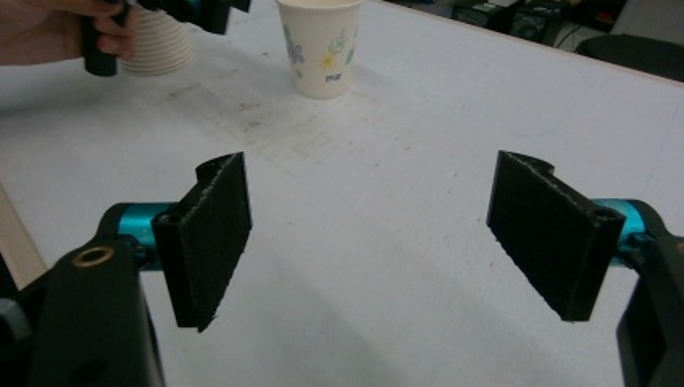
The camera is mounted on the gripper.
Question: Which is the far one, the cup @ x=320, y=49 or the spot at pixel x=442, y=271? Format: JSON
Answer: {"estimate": "cup @ x=320, y=49"}

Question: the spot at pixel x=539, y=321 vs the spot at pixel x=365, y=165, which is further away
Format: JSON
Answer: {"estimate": "spot at pixel x=365, y=165"}

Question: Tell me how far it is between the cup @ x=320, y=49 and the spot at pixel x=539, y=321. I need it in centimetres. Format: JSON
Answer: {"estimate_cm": 24.4}

